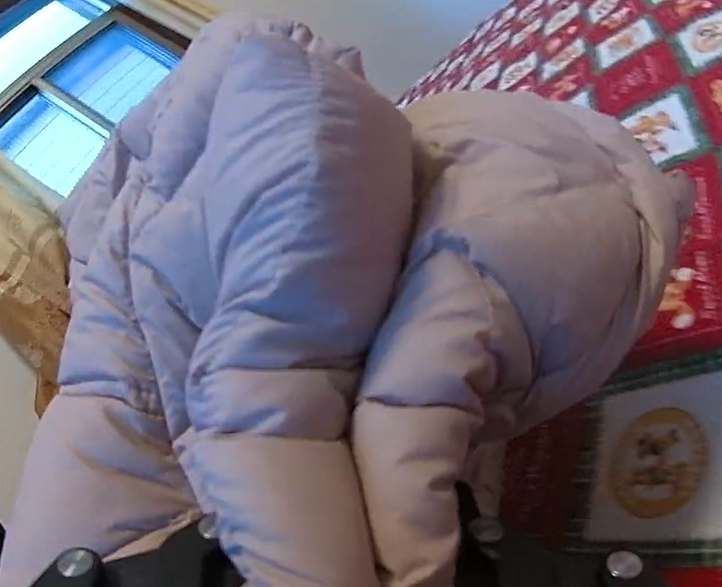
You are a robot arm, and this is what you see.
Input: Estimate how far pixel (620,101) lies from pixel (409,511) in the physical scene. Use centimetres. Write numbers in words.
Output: Forty-one centimetres
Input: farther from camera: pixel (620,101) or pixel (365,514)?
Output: Pixel (620,101)
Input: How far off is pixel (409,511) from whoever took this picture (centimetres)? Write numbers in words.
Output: Seven centimetres
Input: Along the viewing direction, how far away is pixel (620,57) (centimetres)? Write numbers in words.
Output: Thirty-eight centimetres
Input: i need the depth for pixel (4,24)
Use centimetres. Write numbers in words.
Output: One hundred forty-four centimetres
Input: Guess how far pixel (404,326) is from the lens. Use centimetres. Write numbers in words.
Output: Nine centimetres
